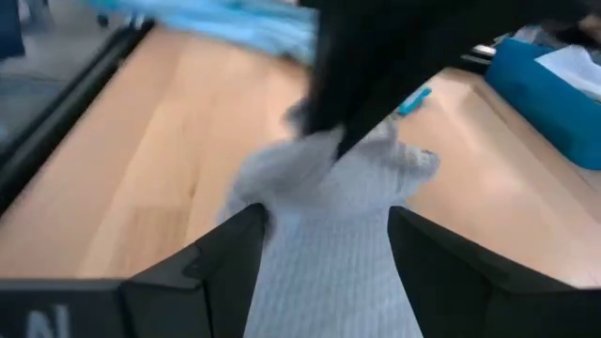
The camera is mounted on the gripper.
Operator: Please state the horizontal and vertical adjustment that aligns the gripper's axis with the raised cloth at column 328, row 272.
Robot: 0.6 centimetres right and 6.7 centimetres down
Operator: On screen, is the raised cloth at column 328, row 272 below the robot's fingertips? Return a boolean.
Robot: True
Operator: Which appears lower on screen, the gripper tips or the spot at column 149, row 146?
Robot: The gripper tips
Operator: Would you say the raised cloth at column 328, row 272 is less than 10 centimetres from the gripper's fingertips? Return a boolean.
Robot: True
